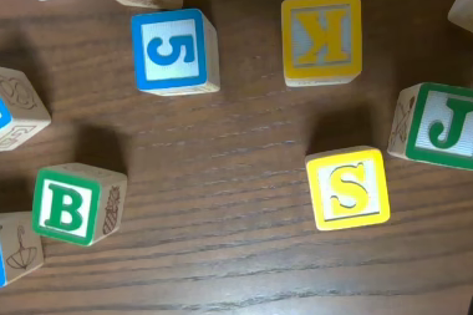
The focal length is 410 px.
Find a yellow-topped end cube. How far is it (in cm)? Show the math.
Location: (346, 176)
Endpoints: (342, 150), (354, 226)
Apparent size = sqrt((354 - 342)**2 + (226 - 150)**2) = 77 px
Real size ~ 3.1 cm
Distance = focal length * real size / apparent size = 410 * 3.1 / 77 = 16.5 cm
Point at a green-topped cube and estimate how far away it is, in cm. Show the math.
Location: (443, 120)
Endpoints: (436, 163), (450, 86)
Apparent size = sqrt((450 - 436)**2 + (163 - 86)**2) = 78 px
Real size ~ 2.9 cm
Distance = focal length * real size / apparent size = 410 * 2.9 / 78 = 15.2 cm
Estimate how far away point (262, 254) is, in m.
0.202
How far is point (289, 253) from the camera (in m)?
0.200
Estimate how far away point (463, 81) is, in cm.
17.9
